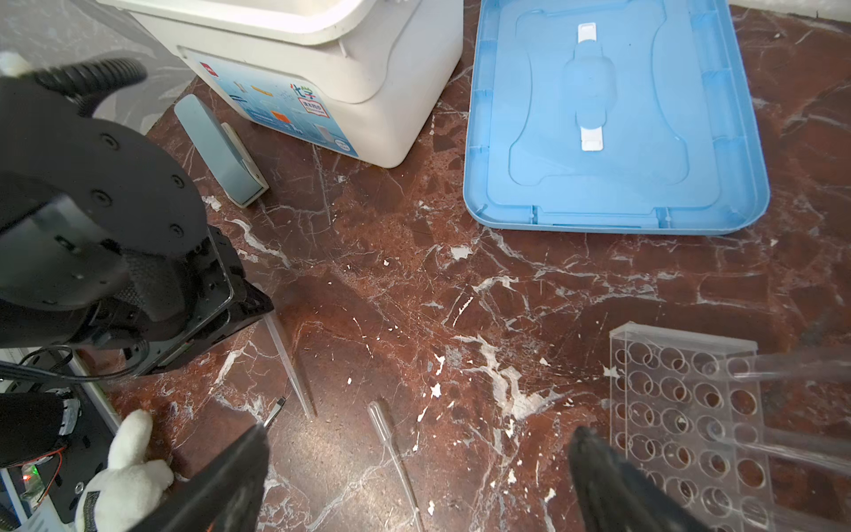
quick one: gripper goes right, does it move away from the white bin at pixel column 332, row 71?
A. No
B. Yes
B

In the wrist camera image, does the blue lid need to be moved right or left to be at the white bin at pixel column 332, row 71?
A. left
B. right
A

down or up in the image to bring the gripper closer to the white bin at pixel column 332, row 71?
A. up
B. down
A

